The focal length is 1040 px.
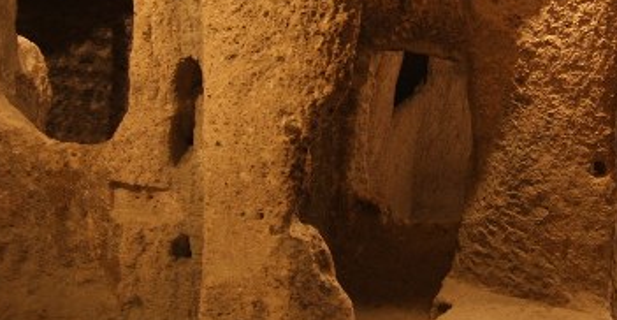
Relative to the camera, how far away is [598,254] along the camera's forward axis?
15.7 ft

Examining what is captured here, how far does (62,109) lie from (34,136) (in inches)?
136

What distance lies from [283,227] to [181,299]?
3.40ft

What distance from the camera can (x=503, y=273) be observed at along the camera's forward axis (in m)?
5.02

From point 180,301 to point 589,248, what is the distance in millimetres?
1879

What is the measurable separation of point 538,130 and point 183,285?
1769 mm

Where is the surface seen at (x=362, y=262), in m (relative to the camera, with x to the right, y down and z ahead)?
(0.33, 0.60, 6.22)

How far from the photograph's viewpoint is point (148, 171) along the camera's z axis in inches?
167

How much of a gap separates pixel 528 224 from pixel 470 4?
1088 millimetres

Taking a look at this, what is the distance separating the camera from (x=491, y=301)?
4.97m

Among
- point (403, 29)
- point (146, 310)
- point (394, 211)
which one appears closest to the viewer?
point (146, 310)

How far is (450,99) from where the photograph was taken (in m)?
7.46

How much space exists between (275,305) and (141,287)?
3.38 feet

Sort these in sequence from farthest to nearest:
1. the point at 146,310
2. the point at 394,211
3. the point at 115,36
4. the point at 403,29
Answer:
the point at 115,36
the point at 394,211
the point at 403,29
the point at 146,310

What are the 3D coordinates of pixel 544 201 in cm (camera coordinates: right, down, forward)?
(111, 19, 487)

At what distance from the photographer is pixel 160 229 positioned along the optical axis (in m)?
4.31

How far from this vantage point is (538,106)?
4.79m

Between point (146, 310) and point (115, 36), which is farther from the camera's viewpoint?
point (115, 36)

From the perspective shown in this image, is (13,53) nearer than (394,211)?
Yes

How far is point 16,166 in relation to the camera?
15.2 feet

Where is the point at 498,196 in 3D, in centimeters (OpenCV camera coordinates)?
(91, 17, 500)

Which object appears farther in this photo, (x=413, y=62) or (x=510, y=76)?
(x=413, y=62)

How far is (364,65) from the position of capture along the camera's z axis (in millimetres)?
5634
